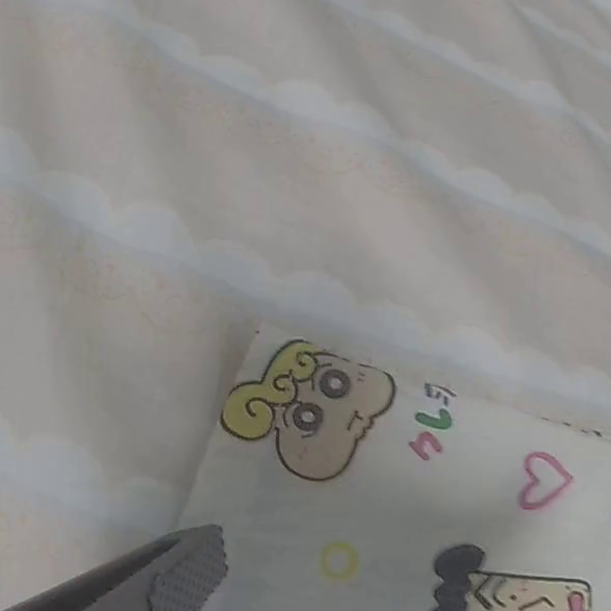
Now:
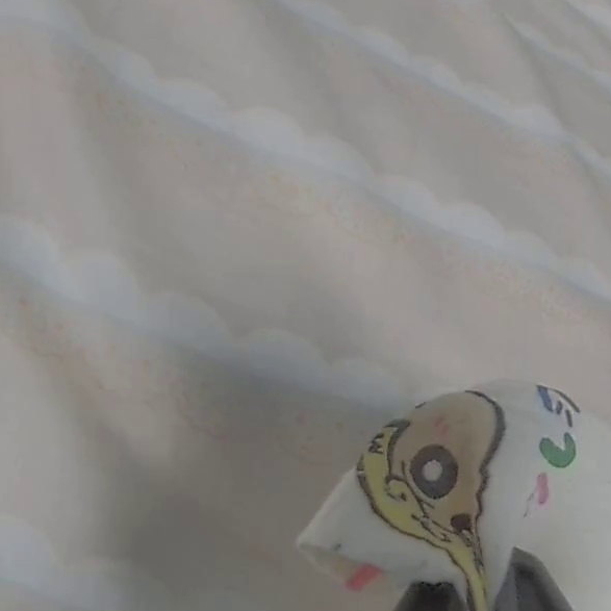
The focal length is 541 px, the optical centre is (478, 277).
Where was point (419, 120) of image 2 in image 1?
[435, 93]
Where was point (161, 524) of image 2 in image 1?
[210, 442]
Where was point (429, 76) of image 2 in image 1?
[443, 54]
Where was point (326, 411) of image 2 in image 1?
[358, 345]
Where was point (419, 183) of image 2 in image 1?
[437, 149]
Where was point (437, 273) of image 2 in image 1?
[455, 227]
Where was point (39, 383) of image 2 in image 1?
[98, 317]
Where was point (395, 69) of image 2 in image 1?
[411, 47]
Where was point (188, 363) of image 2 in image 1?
[234, 300]
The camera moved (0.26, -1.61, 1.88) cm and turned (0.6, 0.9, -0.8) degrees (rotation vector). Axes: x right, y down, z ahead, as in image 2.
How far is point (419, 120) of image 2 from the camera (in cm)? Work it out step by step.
In image 1: (435, 93)
Lens distortion: too large to triangulate
Estimated depth ≈ 22.4 cm
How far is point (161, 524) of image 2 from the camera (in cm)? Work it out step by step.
In image 1: (210, 442)
Lens distortion: too large to triangulate
Estimated depth ≈ 11.8 cm
